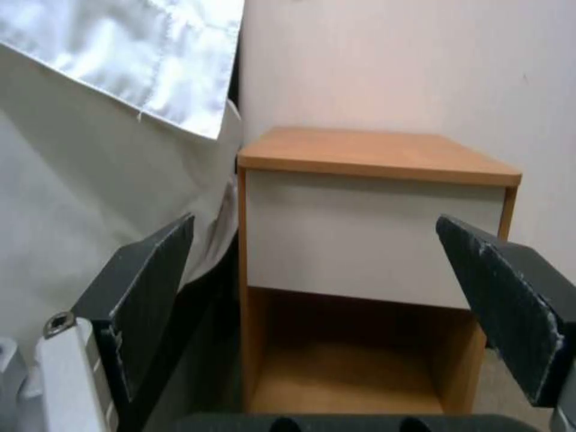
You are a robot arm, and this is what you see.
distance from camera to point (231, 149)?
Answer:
~30.7 centimetres
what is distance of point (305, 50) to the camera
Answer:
~68.3 centimetres
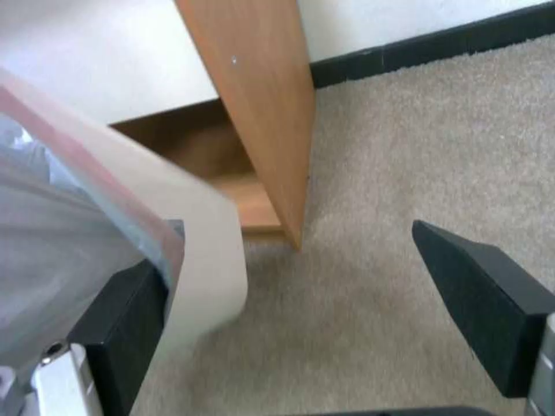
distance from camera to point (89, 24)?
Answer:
~26.2 centimetres
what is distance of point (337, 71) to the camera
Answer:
~62.8 centimetres
